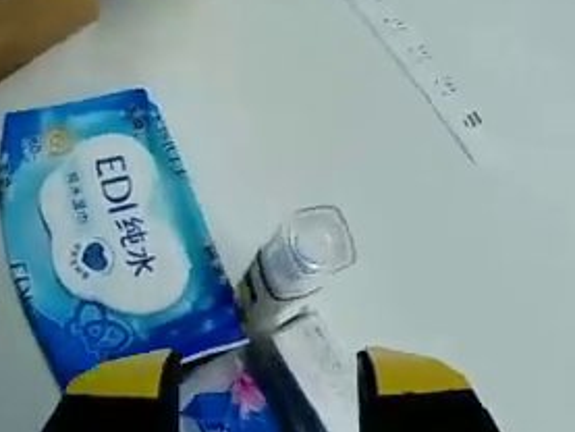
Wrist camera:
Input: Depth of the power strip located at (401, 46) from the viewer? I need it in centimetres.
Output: about 39.9 cm
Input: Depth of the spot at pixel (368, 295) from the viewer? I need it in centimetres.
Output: about 29.5 cm
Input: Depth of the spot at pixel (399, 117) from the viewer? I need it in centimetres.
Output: about 36.2 cm
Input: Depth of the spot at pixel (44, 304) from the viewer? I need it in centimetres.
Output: about 20.0 cm
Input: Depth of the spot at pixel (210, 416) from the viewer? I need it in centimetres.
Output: about 19.9 cm
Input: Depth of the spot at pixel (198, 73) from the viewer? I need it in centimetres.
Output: about 32.9 cm
